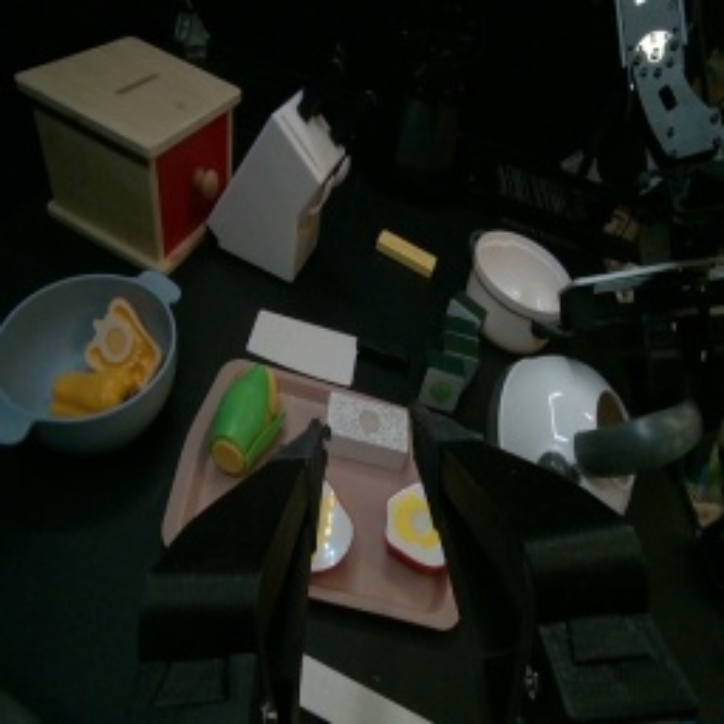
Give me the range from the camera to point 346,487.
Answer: around 0.35 m
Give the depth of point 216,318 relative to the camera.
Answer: around 0.43 m
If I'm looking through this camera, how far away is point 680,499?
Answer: around 0.42 m
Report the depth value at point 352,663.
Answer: around 0.28 m
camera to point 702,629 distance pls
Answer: around 0.35 m
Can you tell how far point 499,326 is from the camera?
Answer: around 0.48 m
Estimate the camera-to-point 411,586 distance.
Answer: around 0.32 m
